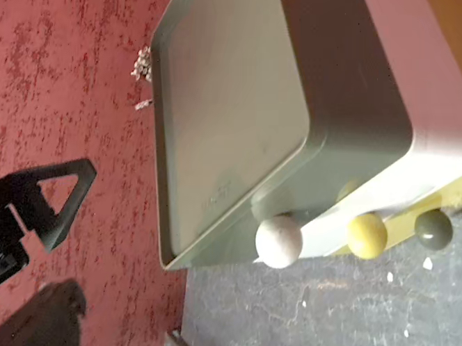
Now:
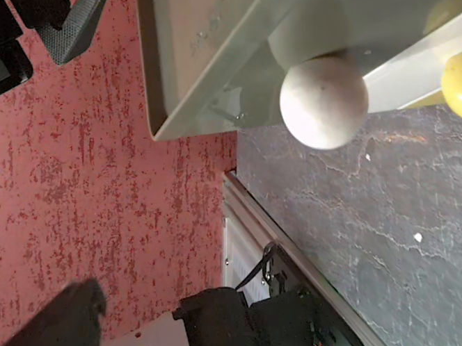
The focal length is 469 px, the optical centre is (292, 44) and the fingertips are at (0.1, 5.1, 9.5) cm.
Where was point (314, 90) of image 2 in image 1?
[275, 233]
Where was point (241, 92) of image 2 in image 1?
[229, 239]
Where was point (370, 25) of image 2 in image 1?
[306, 198]
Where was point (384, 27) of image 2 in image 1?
[314, 199]
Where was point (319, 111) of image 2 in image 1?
[277, 244]
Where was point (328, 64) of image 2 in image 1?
[283, 219]
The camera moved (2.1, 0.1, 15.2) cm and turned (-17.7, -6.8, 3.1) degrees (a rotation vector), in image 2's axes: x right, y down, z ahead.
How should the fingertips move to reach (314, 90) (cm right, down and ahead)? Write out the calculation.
Match in image 1: (275, 233)
Lens distortion: small
Corrected for the turn = (275, 233) rotated by (17.7, 6.8, -3.1) degrees = (336, 78)
Shift in x = 336 - 314 = 22 px
Pixels from centre = 336 - 292 = 44 px
Depth = (focal length * move right - pixels from centre * move ahead) / shift = (469 * 2.1 - 44 * 15.2) / 22 = (984.9 - 668.8) / 22 = 316.1 / 22 = 14.4 cm
Right of the camera = (x - centre x) * depth / focal length = (314 - 292) * 14.4 / 469 = 0.7 cm
Down from the camera = (y - centre y) * depth / focal length = (90 - 44) * 14.4 / 469 = 1.4 cm
Offset = (right, down, depth) - fingertips = (0.7, 1.4, 14.4) - (0.1, 5.1, 9.5) = (0.6, -3.7, 4.9) cm
Between the fingers? no
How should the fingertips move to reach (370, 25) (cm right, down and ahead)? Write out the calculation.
Match in image 1: (306, 198)
Lens distortion: small, but non-square pixels can throw off triangulation
Estimated depth ~ 12.8 cm
Right of the camera = (x - centre x) * depth / focal length = (370 - 292) * 12.8 / 469 = 2.1 cm
Down from the camera = (y - centre y) * depth / focal length = (25 - 44) * 12.8 / 469 = -0.5 cm
Offset = (right, down, depth) - fingertips = (2.1, -0.5, 12.8) - (0.1, 5.1, 9.5) = (2.0, -5.6, 3.3) cm
Between the fingers? no
